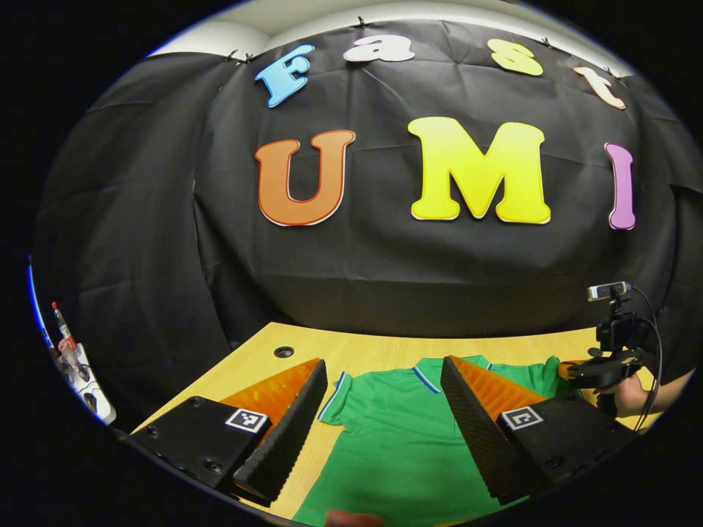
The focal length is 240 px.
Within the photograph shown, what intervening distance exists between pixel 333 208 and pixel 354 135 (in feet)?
0.73

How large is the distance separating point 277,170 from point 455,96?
52.1cm

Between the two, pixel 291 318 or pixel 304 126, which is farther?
pixel 291 318

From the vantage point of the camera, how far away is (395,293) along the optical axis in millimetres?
554

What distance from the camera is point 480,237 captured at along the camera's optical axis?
1.509 ft

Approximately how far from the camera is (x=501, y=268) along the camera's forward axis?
45.4 cm

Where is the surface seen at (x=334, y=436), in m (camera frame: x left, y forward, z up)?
(0.042, 0.278, -0.314)

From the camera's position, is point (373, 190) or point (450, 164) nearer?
point (450, 164)

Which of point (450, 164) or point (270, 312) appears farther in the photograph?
point (270, 312)

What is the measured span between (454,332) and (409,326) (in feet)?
0.40

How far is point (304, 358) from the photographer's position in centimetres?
51.1

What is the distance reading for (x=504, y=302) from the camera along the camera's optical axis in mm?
474

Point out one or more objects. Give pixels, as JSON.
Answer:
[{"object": "shirt", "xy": [395, 447]}]

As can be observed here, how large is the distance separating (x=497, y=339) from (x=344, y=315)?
0.42 metres

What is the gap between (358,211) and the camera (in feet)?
1.79

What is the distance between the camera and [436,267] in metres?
0.51

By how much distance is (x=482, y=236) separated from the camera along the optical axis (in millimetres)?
458

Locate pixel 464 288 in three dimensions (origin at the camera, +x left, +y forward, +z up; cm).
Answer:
(-26.1, 49.5, -6.5)
